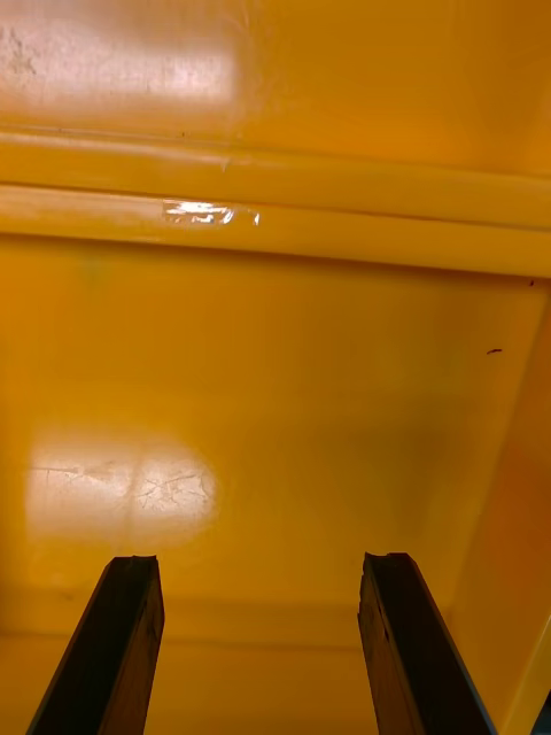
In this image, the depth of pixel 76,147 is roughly 137 mm.
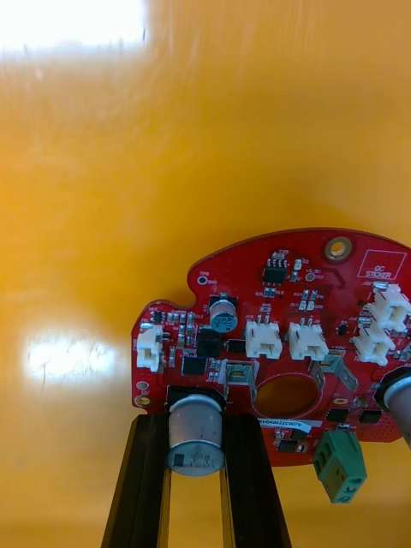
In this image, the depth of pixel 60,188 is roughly 81 mm.
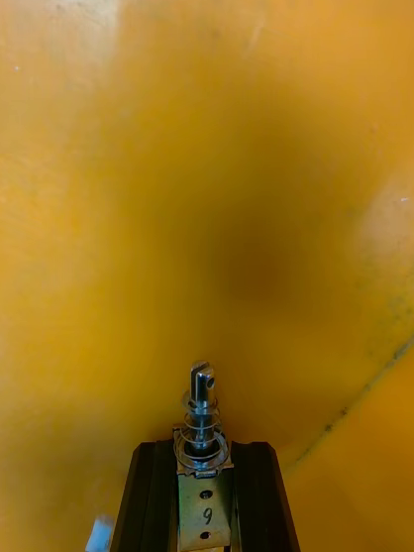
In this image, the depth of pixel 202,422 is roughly 91 mm.
